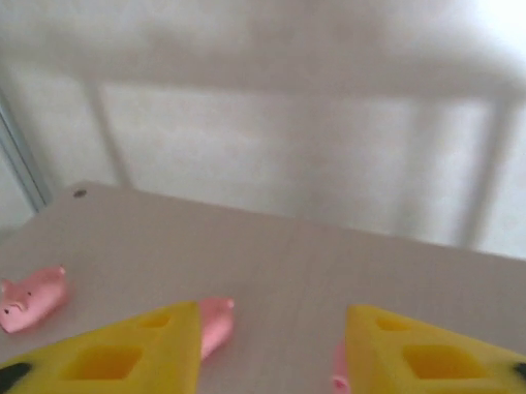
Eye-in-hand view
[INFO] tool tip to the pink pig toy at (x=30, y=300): 9.4 inches
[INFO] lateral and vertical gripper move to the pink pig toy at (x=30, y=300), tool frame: 6.3 inches to the left / 4.7 inches down
